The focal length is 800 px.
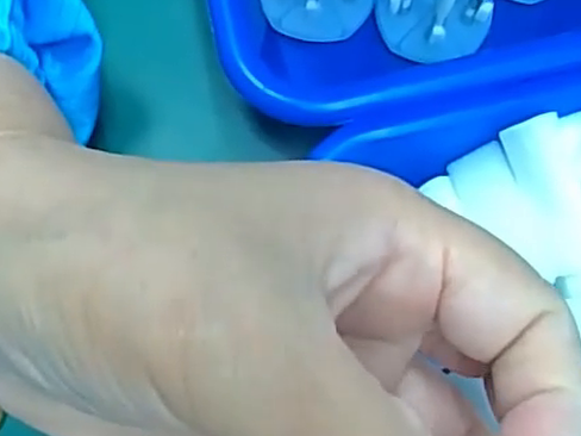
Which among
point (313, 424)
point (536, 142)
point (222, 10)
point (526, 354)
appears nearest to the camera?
point (313, 424)

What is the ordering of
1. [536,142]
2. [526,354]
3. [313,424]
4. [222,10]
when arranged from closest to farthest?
1. [313,424]
2. [526,354]
3. [536,142]
4. [222,10]

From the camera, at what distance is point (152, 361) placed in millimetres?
126

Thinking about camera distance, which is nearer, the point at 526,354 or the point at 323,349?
the point at 323,349

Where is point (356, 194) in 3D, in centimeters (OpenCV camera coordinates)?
(1.3, -0.4, 15.2)

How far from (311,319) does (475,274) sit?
4.2cm

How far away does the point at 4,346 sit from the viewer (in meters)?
0.148

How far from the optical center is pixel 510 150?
0.228m

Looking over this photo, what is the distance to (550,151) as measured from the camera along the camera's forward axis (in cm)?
22.2

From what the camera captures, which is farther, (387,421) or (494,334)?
(494,334)

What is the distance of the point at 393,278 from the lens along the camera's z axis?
0.153 meters

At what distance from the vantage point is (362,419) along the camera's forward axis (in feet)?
0.407

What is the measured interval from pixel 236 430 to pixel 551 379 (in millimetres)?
63

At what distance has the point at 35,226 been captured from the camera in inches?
5.62

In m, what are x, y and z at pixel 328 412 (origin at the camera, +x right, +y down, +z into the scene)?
(0.006, 0.030, 0.123)

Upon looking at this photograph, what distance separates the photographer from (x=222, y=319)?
0.123 metres

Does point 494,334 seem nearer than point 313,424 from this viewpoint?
No

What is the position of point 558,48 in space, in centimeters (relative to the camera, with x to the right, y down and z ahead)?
(8.2, -5.2, 23.9)

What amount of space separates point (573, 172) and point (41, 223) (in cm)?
15.3

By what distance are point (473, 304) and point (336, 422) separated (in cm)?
4.6

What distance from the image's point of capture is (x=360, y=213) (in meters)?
0.150

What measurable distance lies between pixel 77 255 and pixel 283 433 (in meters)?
0.046

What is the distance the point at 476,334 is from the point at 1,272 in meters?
0.090
